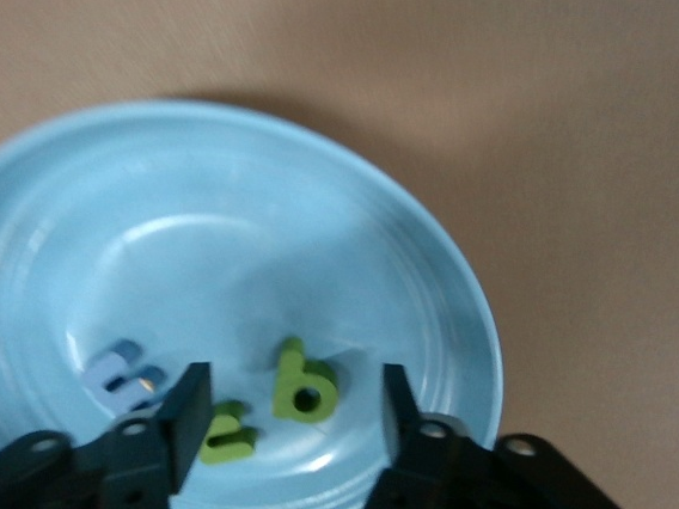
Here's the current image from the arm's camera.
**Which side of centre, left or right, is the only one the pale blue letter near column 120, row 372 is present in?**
Left.

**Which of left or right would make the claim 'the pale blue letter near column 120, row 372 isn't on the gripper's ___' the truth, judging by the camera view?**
Right.

